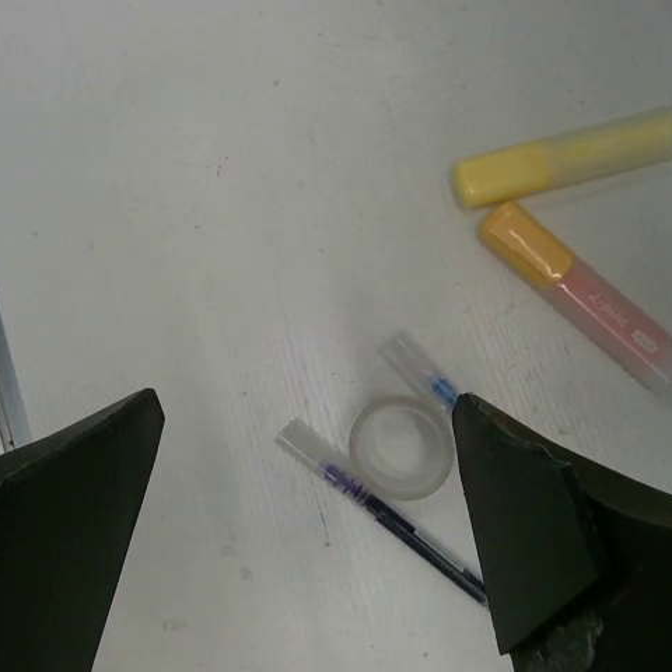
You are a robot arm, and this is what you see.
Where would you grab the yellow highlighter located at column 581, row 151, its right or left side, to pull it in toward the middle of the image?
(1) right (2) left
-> 2
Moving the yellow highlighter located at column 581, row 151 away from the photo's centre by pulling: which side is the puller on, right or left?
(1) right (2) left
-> 1
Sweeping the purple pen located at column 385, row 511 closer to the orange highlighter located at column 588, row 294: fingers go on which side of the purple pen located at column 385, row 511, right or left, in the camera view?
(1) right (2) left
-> 2
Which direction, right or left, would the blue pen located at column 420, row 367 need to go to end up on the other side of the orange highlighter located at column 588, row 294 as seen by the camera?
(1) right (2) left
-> 1
